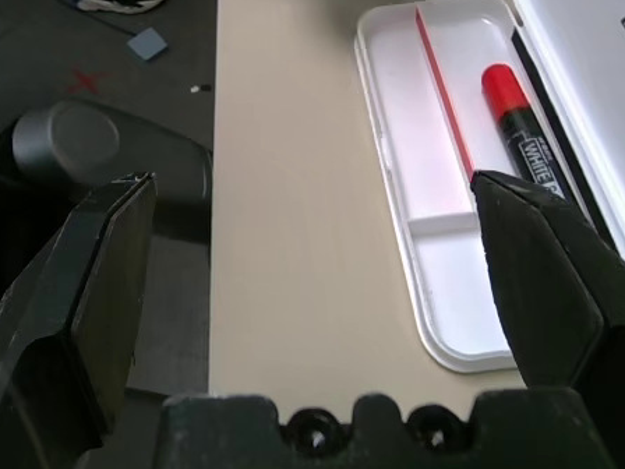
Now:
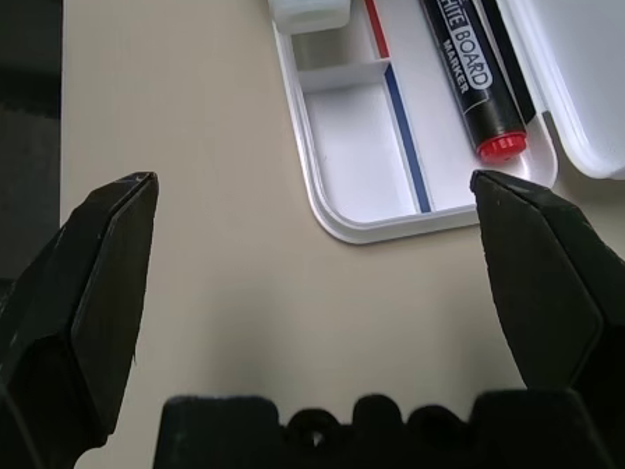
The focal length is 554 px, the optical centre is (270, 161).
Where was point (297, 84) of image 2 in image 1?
[406, 226]
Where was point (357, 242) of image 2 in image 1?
[463, 370]
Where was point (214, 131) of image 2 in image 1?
[335, 268]
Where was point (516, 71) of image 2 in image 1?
[599, 218]
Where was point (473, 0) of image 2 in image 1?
[557, 159]
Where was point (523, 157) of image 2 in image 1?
hidden
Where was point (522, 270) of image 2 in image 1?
on the gripper
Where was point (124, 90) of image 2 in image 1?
[262, 230]
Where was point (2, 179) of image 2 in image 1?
hidden
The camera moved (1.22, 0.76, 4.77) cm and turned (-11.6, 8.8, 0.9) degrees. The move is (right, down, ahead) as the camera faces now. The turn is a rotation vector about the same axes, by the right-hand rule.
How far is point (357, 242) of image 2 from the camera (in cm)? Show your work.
Match in image 1: (463, 370)
Lens distortion: small
Corrected for the turn = (463, 370) rotated by (11.6, -8.8, -0.9) degrees = (366, 242)
Shift in x = 366 − 357 = 9 px, too small to triangulate
Estimated depth ≈ 19.1 cm
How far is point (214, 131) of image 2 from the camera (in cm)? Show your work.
Match in image 1: (335, 268)
Lens distortion: small
Corrected for the turn = (335, 268) rotated by (11.6, -8.8, -0.9) degrees = (250, 154)
Shift in x = 250 − 214 = 36 px
Pixels from centre = 250 − 270 = -20 px
Depth = (focal length × move right − pixels from centre × move ahead) / shift = (554 × 1.22 − (-20) × 4.77) / 36 = (675.88 − (-95.4)) / 36 = 771.28 / 36 = 21.4 cm
